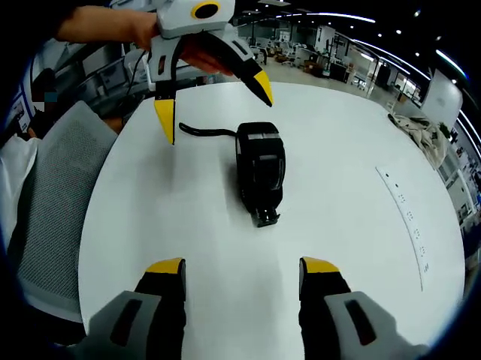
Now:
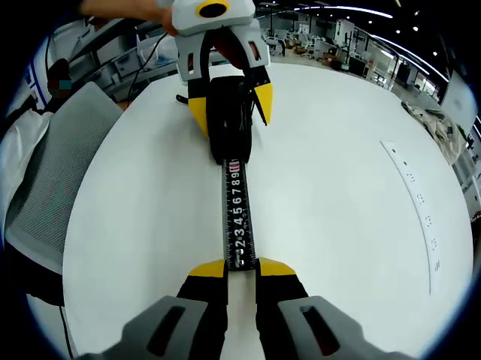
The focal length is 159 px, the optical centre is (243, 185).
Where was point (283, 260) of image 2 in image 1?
hidden
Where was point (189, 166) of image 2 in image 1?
[216, 214]
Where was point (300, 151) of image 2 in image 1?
[314, 191]
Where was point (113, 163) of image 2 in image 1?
[119, 204]
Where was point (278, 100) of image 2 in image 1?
[285, 132]
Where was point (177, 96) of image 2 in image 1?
[180, 124]
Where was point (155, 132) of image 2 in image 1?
[163, 169]
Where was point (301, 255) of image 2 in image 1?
hidden
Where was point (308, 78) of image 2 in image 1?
[305, 100]
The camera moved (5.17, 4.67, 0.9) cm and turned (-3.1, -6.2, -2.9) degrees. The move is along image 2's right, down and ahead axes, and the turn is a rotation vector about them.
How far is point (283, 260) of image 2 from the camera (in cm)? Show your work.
In image 1: hidden, so can't triangulate
Estimated depth ≈ 12.5 cm
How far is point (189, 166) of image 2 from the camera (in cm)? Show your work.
In image 1: (216, 214)
Lens distortion: small
Corrected for the turn = (216, 214) rotated by (3.1, 6.2, 2.9) degrees = (232, 204)
Parallax in x = 232 - 189 = 43 px
Pixels from centre = 232 - 243 = -11 px
Depth = (focal length · move right - pixels from centre · move ahead) / parallax = (159 · 5.17 - (-11) · 0.9) / 43 = (822.03 - (-9.9)) / 43 = 831.93 / 43 = 19.3 cm
